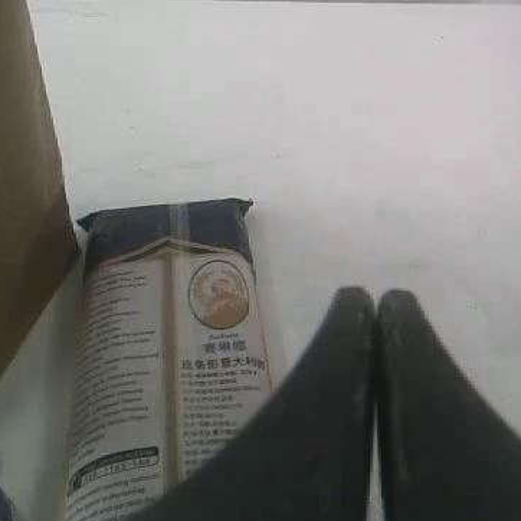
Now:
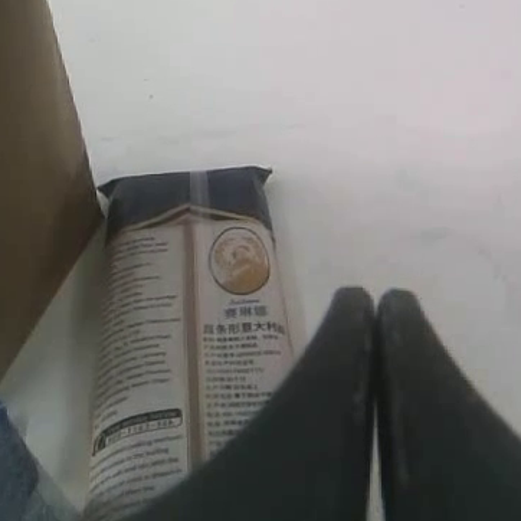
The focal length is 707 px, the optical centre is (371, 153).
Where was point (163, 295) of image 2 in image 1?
[141, 331]
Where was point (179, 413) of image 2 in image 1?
[156, 452]
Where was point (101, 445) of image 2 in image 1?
[76, 485]
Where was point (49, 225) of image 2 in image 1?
[27, 260]
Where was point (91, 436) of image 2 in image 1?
[66, 476]
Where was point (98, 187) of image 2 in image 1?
[77, 221]
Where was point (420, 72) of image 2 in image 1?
[401, 103]
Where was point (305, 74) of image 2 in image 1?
[287, 104]
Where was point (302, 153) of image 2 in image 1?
[284, 184]
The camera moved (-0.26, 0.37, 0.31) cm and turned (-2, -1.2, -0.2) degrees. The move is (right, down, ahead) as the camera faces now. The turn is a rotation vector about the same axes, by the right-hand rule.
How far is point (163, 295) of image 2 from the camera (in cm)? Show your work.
Same point in image 1: (141, 331)
Lens distortion: small
With the camera's turn undone = (141, 331) rotated by (2, 1.2, 0.2) degrees = (158, 303)
Disparity in y = 303 − 295 = 8 px, too small to triangulate
Depth by eye ≈ 34.3 cm
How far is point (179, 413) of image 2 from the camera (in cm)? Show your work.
Same point in image 1: (156, 452)
Lens distortion: small
With the camera's turn undone = (156, 452) rotated by (2, 1.2, 0.2) degrees = (174, 421)
Disparity in y = 421 − 413 = 8 px, too small to triangulate
Depth by eye ≈ 29.5 cm
